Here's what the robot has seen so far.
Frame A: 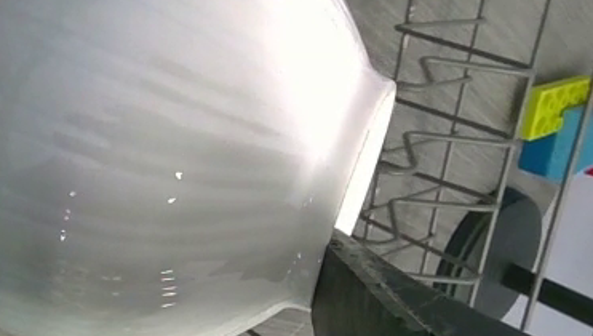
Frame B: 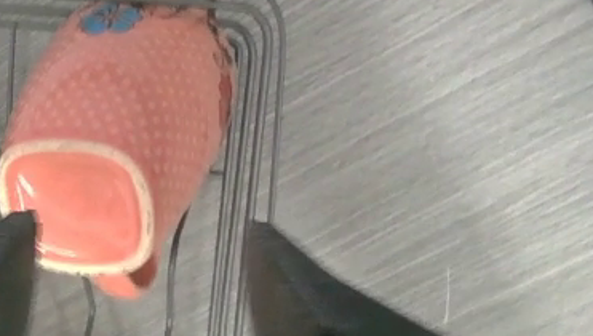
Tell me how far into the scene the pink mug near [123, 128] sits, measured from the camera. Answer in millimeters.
about 188 mm
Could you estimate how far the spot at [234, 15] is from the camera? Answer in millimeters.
about 331 mm
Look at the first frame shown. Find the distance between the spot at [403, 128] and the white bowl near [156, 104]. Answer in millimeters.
about 297 mm
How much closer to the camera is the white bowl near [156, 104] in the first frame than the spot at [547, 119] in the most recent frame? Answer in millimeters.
230 mm
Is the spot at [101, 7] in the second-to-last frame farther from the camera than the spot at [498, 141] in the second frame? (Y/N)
N
